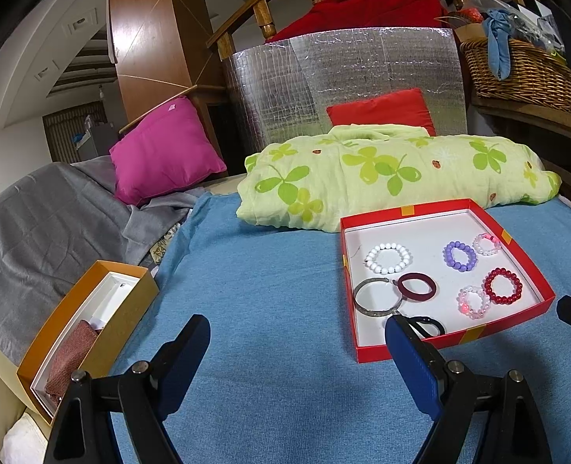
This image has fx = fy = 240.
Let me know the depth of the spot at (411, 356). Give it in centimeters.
7
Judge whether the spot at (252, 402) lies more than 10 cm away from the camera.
Yes.
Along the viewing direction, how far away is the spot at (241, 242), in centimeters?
52
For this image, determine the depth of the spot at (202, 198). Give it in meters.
0.64
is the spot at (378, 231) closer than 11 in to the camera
No.
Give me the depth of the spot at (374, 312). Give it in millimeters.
253
